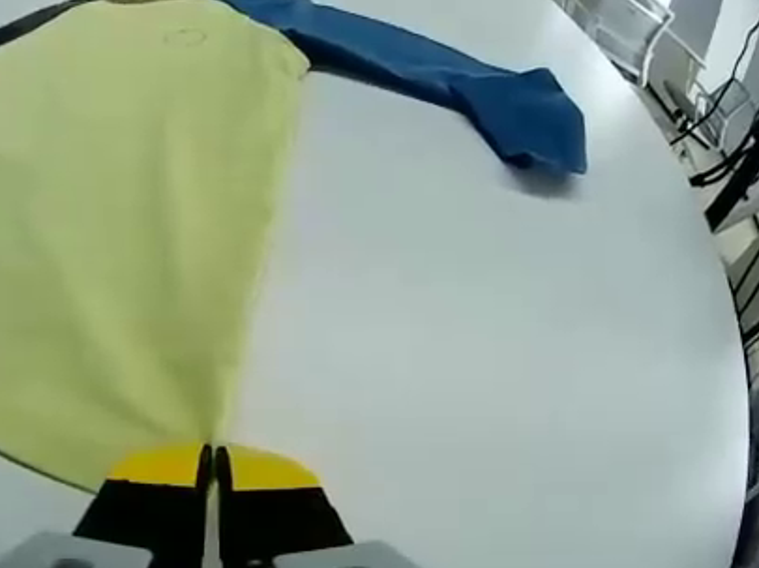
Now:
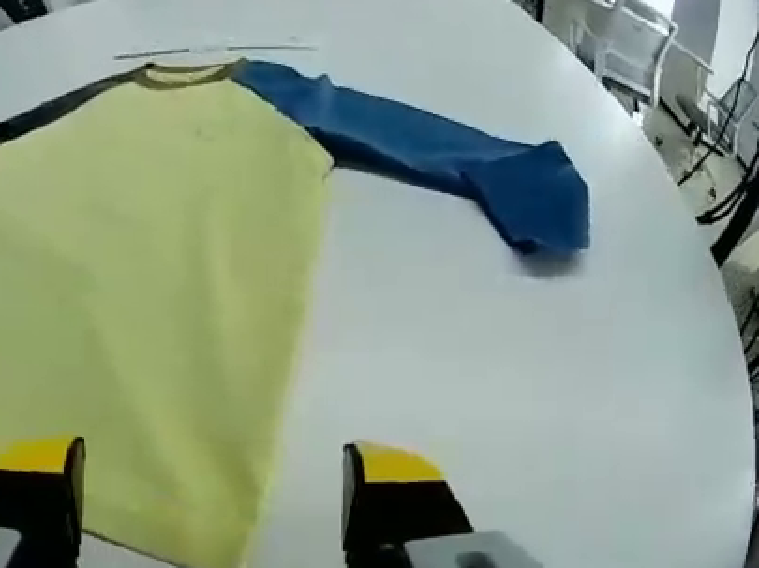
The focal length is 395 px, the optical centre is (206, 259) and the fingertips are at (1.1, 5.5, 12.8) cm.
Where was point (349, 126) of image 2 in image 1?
[328, 34]
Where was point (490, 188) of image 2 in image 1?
[480, 103]
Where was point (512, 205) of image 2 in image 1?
[504, 121]
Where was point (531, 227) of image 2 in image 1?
[525, 143]
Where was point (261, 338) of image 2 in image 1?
[223, 238]
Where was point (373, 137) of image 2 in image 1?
[354, 45]
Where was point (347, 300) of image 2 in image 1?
[323, 199]
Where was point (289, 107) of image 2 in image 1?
[264, 17]
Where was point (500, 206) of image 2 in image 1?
[491, 120]
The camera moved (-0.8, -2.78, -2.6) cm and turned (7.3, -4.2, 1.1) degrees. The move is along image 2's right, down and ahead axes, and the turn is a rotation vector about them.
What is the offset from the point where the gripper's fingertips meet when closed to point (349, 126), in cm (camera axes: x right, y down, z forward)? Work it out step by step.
In image 1: (328, 34)
Lens distortion: too large to triangulate
Depth by eye ≈ 27.4 cm
Right of the camera ≈ 10.8 cm
Down from the camera ≈ -10.1 cm
From the fingertips = (right, down, depth) − fingertips = (10.8, -10.1, 27.4) − (1.1, 5.5, 12.8) = (9.7, -15.6, 14.6) cm
Between the fingers? no
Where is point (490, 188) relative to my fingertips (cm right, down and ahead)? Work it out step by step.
In image 1: (480, 103)
Lens distortion: too large to triangulate
Depth by eye ≈ 21.0 cm
Right of the camera ≈ 18.8 cm
Down from the camera ≈ -4.7 cm
From the fingertips = (right, down, depth) − fingertips = (18.8, -4.7, 21.0) − (1.1, 5.5, 12.8) = (17.7, -10.2, 8.2) cm
Between the fingers? no
